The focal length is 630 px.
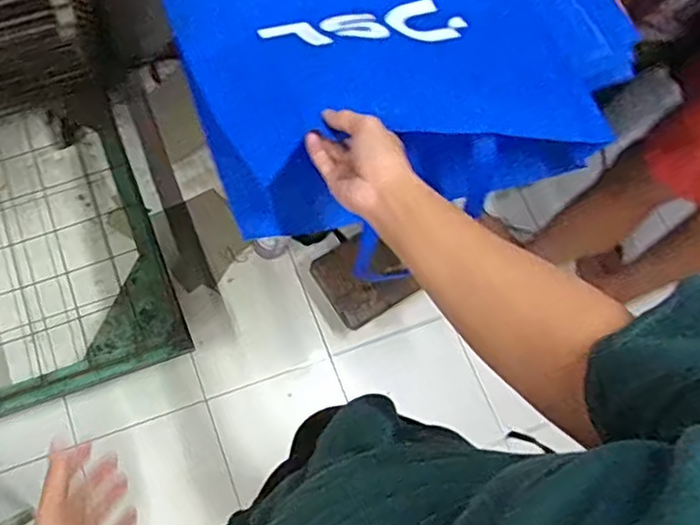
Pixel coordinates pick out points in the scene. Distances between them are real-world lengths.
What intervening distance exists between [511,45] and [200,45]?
0.382 meters

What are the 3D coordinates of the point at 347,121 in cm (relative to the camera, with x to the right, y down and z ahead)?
(-0.7, -12.7, 57.6)

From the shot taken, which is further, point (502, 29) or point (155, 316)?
point (155, 316)

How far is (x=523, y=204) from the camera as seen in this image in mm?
1612

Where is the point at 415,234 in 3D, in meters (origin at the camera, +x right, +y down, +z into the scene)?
(0.047, -0.022, 0.510)

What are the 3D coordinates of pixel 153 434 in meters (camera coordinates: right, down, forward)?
(-0.436, 0.376, 1.321)

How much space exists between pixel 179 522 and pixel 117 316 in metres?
0.459

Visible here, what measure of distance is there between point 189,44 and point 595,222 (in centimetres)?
113.6

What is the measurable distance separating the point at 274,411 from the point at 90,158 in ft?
2.452

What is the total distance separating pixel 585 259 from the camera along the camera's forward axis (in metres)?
1.637

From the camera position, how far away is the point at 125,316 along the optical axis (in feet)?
4.169

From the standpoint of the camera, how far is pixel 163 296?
1336 millimetres

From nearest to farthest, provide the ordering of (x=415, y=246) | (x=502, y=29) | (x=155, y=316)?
(x=415, y=246)
(x=502, y=29)
(x=155, y=316)

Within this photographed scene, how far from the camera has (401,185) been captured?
534 mm

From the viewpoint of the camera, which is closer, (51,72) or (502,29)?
(502,29)

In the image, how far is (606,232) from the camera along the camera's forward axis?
157.4 cm

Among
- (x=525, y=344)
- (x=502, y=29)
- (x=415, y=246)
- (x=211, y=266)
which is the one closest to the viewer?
(x=525, y=344)

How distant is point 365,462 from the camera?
1.342 ft

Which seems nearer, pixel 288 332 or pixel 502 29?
pixel 502 29

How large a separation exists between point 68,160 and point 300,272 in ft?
2.091

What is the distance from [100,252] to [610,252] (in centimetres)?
120.5

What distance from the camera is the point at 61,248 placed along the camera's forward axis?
4.624ft

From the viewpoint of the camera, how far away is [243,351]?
1425 mm
